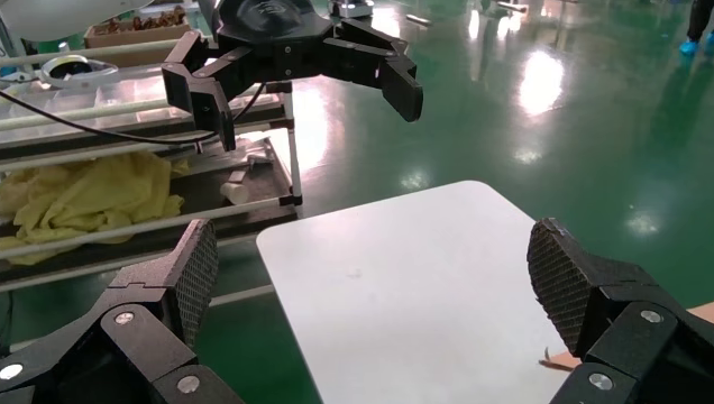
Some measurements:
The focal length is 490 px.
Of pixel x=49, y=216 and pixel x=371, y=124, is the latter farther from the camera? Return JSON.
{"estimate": true}
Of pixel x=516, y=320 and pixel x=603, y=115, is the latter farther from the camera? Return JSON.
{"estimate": true}
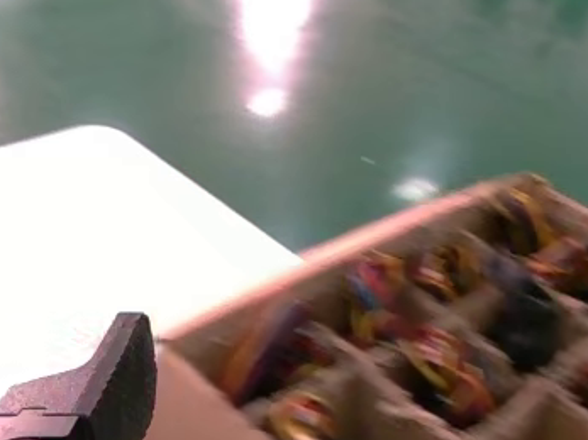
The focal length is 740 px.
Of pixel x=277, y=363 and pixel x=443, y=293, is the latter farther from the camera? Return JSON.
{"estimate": true}
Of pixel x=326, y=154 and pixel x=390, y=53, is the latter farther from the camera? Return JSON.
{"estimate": true}
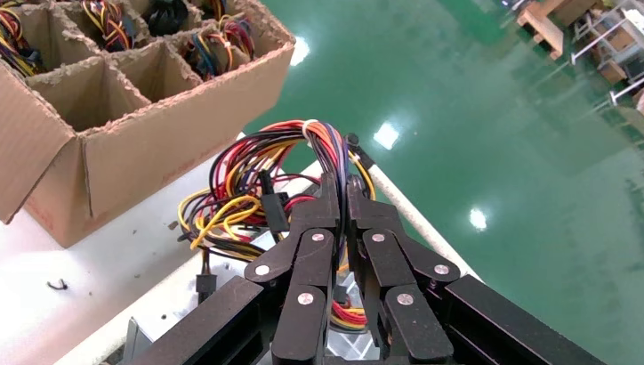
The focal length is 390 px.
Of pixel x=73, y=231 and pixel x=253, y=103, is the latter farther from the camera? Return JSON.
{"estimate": true}
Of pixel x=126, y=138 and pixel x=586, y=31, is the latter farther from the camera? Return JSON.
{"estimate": true}
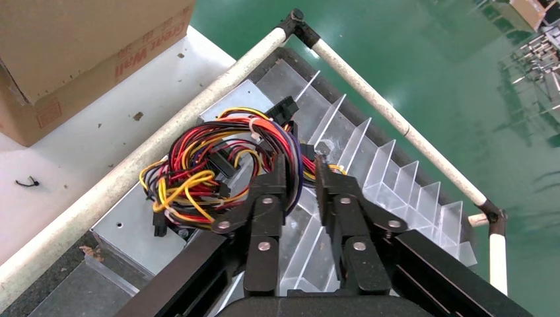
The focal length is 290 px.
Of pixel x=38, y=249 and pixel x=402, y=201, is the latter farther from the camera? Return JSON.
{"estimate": true}
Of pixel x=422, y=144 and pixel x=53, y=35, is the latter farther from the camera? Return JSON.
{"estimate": false}
